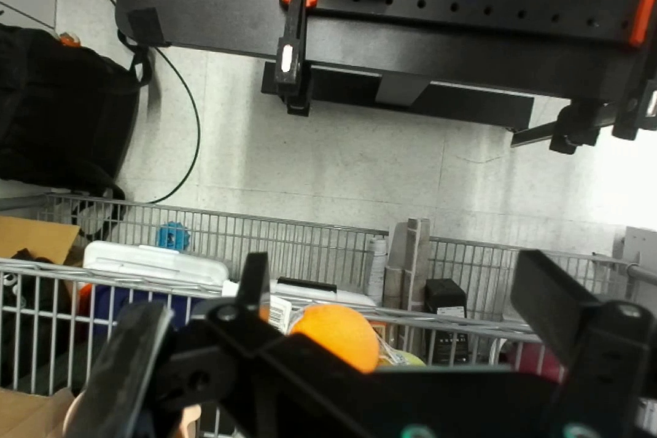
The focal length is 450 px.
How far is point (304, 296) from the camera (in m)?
0.84
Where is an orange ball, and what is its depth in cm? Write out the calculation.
Position in the image: (336, 327)
Edges: (303, 312), (379, 352)
Span in pixels = √((379 - 303)² + (352 - 312)²) = 86 px
True span ≈ 7.3 cm
Depth = focal length × true span / span in pixels = 450 × 7.3 / 86 = 38.2 cm
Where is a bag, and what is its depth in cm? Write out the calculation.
Position in the image: (45, 125)
Edges: (25, 182), (52, 35)
Span in pixels = √((52 - 25)² + (182 - 35)²) = 149 px
True span ≈ 28.5 cm
Depth = focal length × true span / span in pixels = 450 × 28.5 / 149 = 86.1 cm
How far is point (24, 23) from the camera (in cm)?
102.8
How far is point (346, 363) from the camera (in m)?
0.09
